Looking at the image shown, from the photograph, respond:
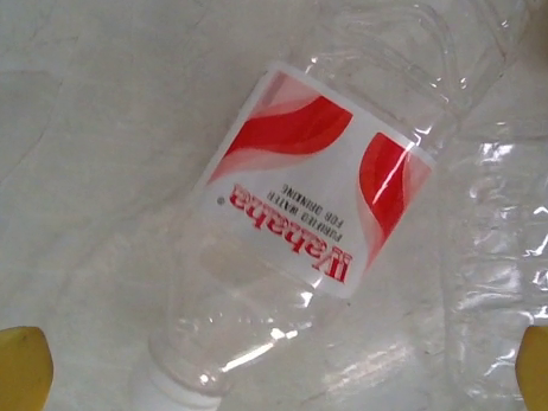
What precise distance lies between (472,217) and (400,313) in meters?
0.050

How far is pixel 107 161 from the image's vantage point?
0.603 feet

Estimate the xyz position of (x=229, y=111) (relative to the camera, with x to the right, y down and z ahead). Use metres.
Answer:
(-0.017, -0.037, 0.182)

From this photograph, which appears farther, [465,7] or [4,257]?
[4,257]

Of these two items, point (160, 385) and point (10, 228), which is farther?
point (10, 228)

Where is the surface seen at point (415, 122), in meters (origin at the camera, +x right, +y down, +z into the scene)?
(0.038, -0.022, 0.123)

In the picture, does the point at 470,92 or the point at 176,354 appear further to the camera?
the point at 176,354

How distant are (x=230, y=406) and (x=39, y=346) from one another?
129 millimetres

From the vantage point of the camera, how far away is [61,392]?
201 millimetres

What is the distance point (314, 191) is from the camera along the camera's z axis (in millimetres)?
124

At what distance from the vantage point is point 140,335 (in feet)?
0.647

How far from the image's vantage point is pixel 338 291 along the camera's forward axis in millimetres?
133

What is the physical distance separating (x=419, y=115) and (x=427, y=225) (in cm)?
8.0

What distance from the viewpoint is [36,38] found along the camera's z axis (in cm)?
17.5

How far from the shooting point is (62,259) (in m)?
0.190

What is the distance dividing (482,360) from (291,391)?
0.083m

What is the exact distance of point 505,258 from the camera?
195 mm

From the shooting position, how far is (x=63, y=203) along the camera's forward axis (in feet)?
0.611

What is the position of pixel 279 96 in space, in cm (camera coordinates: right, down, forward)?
(0.2, -3.0, 12.5)

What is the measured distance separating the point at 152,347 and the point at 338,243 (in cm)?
7.4

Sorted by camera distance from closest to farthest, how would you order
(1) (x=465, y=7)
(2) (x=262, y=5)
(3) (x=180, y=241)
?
(1) (x=465, y=7) < (3) (x=180, y=241) < (2) (x=262, y=5)

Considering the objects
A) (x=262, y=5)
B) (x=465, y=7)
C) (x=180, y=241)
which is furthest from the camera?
(x=262, y=5)

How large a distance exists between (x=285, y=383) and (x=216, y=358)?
0.214ft
